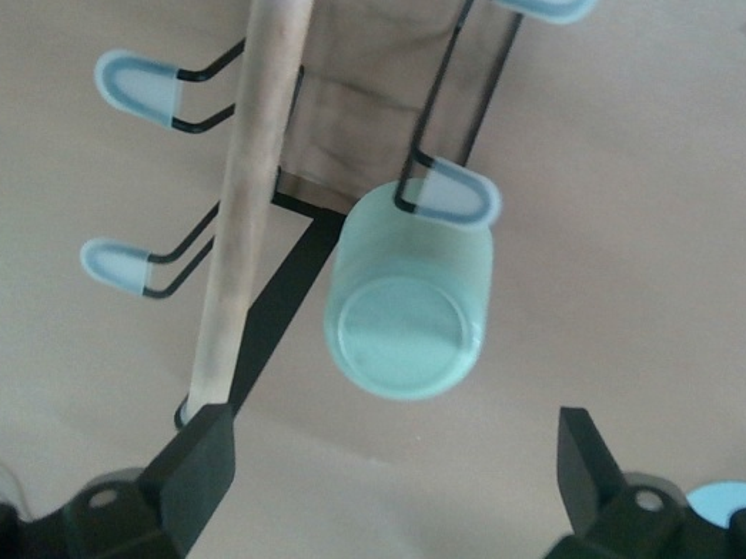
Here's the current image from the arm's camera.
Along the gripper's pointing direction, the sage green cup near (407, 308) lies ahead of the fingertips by 2.7 cm.
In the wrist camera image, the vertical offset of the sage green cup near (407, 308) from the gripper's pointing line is 2.6 cm up.
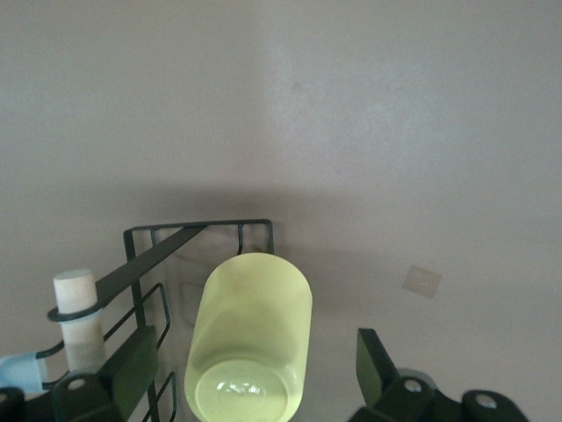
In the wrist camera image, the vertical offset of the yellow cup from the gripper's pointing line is 0.3 cm down.
